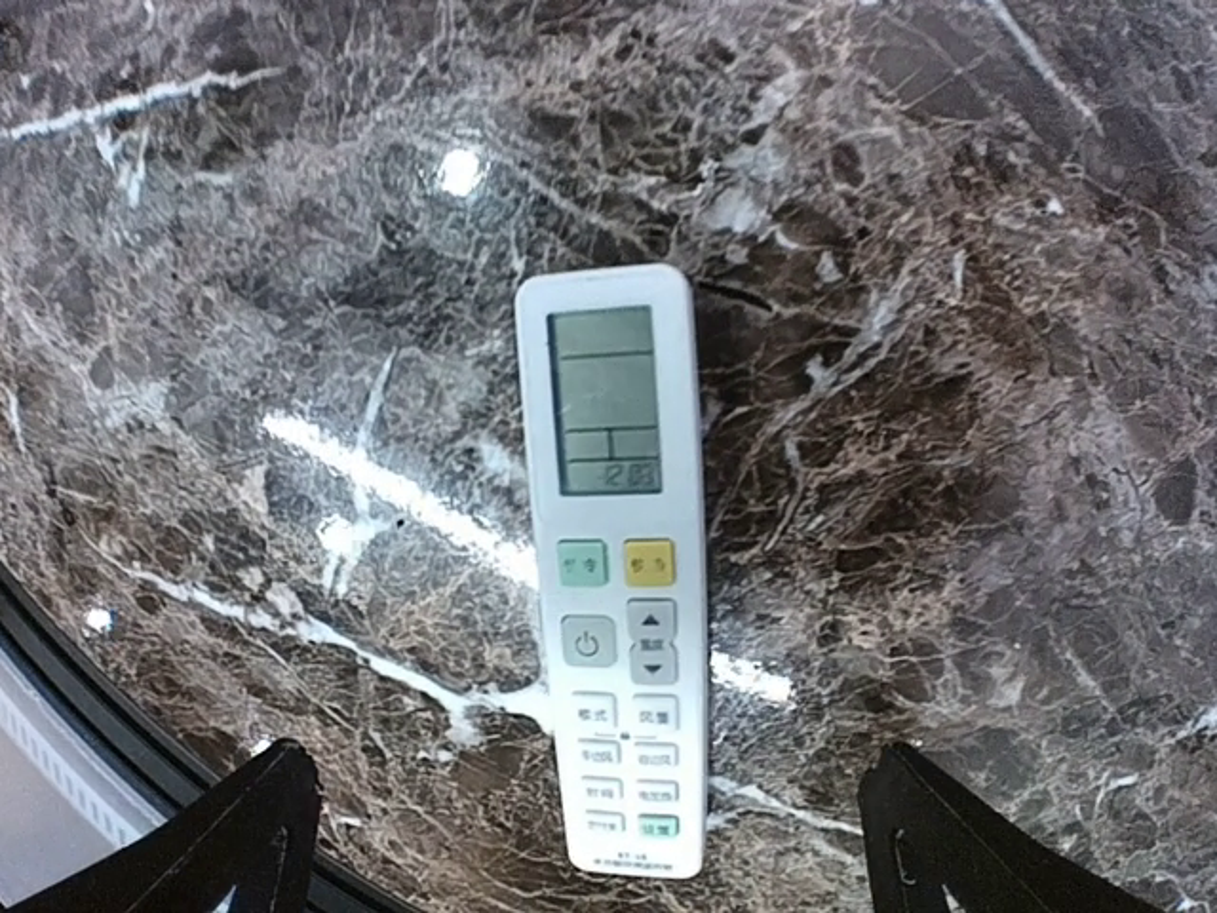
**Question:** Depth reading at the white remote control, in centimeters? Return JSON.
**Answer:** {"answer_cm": 12.8}

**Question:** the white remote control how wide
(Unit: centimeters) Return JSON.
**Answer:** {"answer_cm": 3.5}

